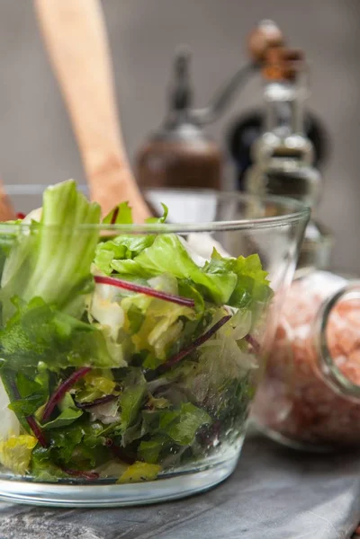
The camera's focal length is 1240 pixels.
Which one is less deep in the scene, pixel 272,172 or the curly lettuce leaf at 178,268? the curly lettuce leaf at 178,268
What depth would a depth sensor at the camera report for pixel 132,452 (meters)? 0.69 meters
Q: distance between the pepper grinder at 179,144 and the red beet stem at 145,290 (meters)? 0.55 meters
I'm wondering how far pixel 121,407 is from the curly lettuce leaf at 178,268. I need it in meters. 0.08 meters
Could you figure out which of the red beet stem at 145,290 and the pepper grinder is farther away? the pepper grinder
